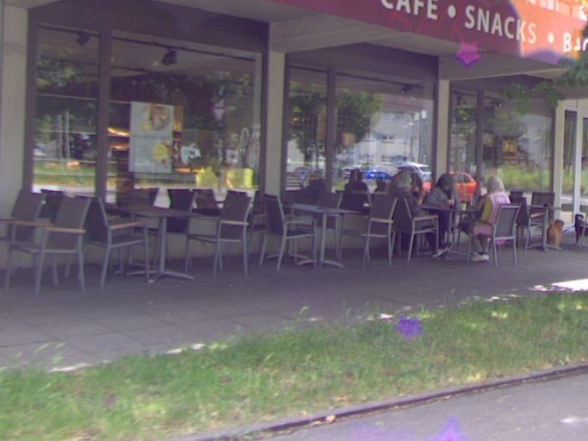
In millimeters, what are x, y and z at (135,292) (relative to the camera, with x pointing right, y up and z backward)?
(-1564, -688, -9231)

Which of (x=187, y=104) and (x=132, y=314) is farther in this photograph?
(x=187, y=104)

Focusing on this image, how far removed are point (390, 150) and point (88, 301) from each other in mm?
14661

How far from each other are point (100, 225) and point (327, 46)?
4.31 meters

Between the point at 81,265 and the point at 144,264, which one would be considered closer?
the point at 81,265

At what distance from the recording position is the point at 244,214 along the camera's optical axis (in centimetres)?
1179

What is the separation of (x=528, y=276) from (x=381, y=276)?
2.04 metres

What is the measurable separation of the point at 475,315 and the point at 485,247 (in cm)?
577

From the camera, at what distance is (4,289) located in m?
9.06

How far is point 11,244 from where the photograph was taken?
9129 millimetres

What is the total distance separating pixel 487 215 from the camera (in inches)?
493

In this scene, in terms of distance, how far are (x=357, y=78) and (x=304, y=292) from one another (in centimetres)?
770

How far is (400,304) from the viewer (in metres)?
8.93

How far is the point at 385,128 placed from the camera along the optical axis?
22.2 m

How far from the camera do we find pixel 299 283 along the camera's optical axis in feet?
33.0

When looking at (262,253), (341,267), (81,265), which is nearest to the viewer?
(81,265)

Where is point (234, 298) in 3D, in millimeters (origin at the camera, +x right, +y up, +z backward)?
(-572, -747, -9028)

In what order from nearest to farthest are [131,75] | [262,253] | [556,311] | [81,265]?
[556,311]
[81,265]
[262,253]
[131,75]

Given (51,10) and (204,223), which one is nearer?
(51,10)

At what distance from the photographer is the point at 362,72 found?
16.2m

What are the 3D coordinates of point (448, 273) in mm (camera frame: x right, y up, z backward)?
(2017, -657, -11188)

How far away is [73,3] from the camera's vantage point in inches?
416

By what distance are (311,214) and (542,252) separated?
153 inches
